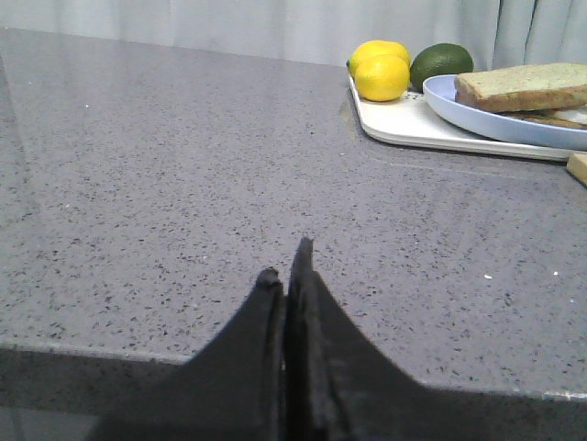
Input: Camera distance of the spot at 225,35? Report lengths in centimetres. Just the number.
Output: 73.6
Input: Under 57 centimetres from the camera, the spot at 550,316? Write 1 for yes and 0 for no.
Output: 1
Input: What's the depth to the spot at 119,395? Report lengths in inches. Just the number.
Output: 7.4
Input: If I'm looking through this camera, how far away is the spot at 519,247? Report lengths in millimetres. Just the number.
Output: 289
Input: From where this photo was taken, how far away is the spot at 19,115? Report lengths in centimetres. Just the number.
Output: 40.9
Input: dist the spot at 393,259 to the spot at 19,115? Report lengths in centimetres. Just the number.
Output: 35.6
